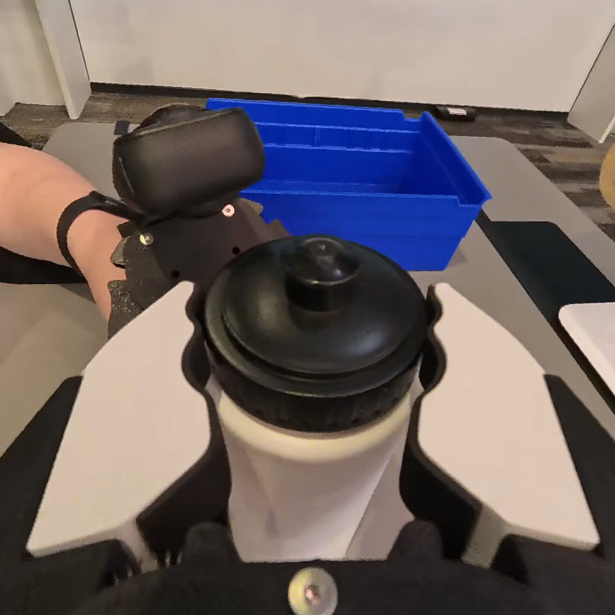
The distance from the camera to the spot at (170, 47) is 247 cm.
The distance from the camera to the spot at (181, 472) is 7 cm.
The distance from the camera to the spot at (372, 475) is 14 cm.
